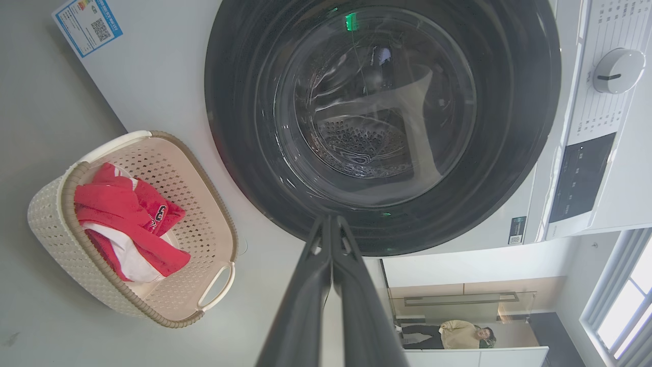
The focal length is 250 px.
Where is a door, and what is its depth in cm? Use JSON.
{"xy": [509, 153], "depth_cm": 32.4}
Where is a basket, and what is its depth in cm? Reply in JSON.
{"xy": [51, 214], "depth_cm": 23.3}
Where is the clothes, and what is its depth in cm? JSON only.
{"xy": [117, 209], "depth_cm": 30.9}
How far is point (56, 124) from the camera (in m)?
0.34
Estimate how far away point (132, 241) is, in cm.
32.1
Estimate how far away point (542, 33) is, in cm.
25.1
